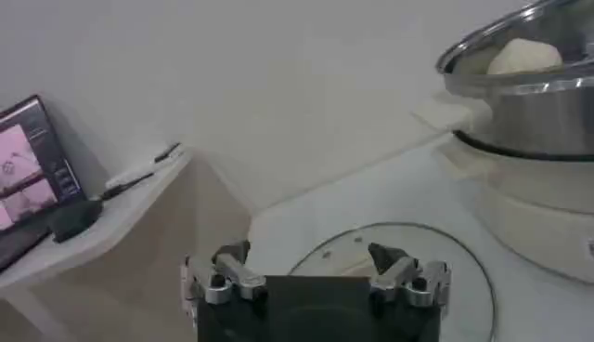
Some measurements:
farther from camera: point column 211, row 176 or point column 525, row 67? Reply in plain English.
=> The more distant is point column 211, row 176.
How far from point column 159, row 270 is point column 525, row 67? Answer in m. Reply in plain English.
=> Roughly 0.87 m in a straight line.
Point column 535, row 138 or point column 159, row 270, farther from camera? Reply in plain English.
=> point column 159, row 270
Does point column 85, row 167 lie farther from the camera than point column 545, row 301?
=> yes
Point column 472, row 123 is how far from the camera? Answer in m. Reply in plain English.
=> It's roughly 0.27 m from the lens.
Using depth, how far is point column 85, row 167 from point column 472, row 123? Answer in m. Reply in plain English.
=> roughly 0.78 m
